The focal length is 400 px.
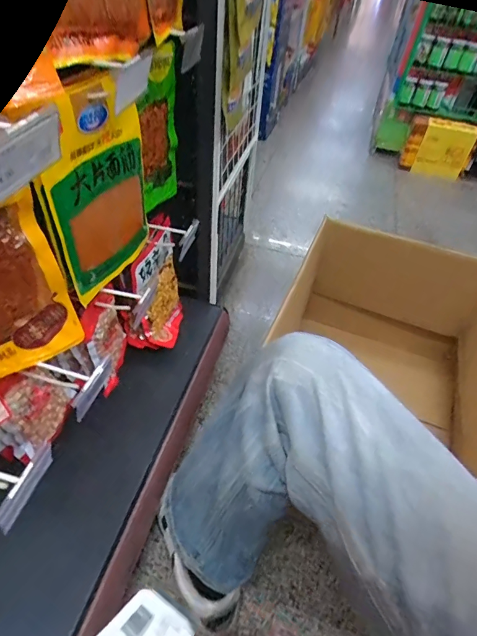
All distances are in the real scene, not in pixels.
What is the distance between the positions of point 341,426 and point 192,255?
66.3cm

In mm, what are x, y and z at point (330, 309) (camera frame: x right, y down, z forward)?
(253, -23, 1102)

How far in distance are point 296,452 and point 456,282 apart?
0.700 metres

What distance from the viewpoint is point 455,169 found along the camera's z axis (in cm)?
160.1

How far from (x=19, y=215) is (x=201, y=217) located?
0.479 meters

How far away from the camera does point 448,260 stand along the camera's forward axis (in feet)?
2.881

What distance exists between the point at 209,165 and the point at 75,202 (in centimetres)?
36.2

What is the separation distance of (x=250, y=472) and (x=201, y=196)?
57.6 centimetres

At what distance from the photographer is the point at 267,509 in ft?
1.607

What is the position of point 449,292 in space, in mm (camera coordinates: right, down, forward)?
(491, -58, 932)

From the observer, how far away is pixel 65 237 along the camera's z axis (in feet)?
1.606

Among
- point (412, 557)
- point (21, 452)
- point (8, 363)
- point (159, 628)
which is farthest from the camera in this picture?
point (21, 452)

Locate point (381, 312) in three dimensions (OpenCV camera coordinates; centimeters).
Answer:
(36.9, -1.4, 103.5)

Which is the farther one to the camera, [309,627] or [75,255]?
[309,627]

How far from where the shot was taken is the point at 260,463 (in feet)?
1.513

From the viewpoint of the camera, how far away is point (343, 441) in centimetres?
38.7

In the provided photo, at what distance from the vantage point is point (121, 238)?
60.5 cm

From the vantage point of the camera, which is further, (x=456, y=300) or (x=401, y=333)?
(x=401, y=333)

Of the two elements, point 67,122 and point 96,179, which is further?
point 96,179

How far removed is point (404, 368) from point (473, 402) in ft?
0.682

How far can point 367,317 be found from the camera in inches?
41.78

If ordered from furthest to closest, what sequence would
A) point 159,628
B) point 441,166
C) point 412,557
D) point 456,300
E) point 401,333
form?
point 441,166 > point 401,333 > point 456,300 > point 412,557 > point 159,628

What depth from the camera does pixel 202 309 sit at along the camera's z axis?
1.036m
